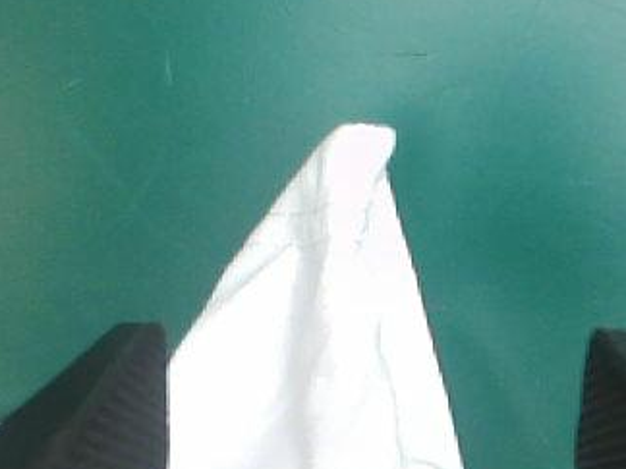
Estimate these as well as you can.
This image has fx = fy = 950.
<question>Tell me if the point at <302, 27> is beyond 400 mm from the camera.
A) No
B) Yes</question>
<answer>A</answer>
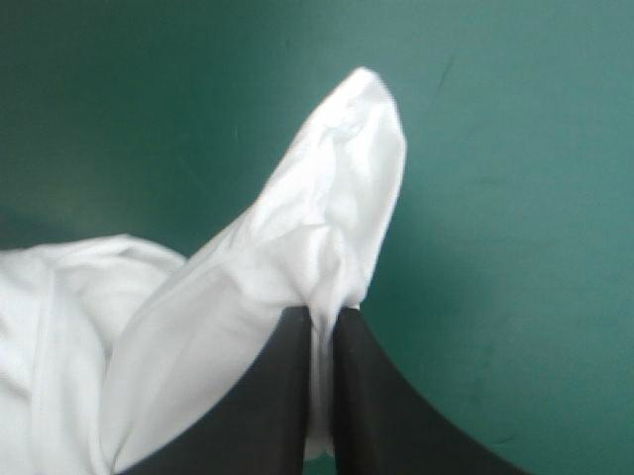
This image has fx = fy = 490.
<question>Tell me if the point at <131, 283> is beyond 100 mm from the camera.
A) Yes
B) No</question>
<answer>A</answer>
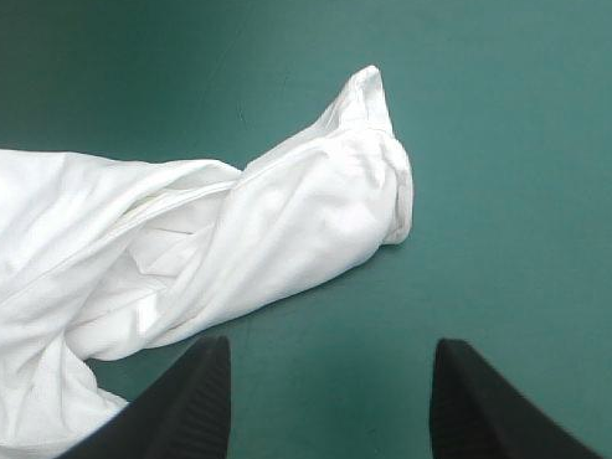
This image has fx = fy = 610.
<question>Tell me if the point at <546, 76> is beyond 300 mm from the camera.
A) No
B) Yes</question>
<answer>B</answer>
